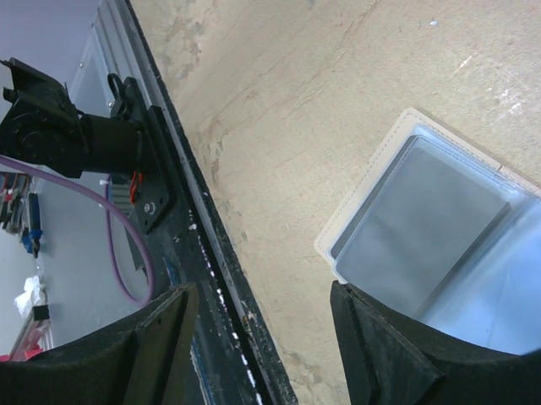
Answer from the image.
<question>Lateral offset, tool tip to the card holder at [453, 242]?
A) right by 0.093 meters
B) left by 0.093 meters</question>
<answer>A</answer>
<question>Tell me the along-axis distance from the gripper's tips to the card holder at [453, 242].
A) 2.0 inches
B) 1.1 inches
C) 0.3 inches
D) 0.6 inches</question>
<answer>B</answer>
